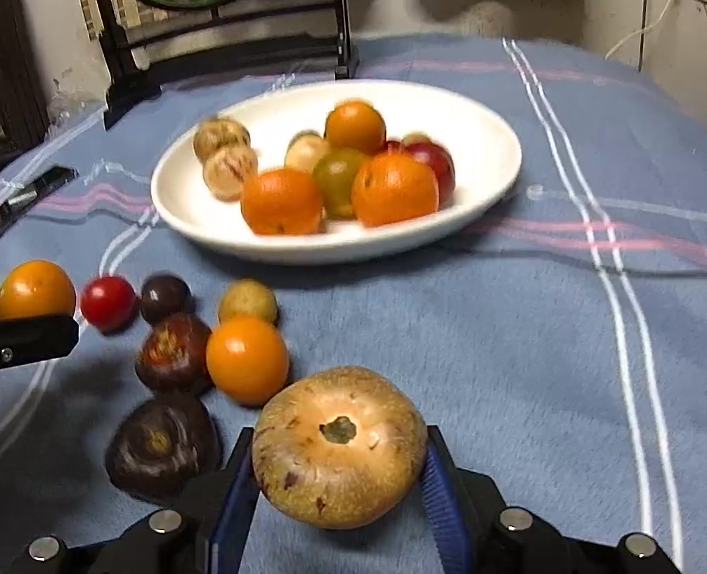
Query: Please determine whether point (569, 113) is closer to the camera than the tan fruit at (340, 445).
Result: No.
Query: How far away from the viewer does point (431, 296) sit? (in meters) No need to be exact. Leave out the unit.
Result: 0.21
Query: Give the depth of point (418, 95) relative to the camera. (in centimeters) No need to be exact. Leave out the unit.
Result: 35
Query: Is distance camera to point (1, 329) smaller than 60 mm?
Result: No.
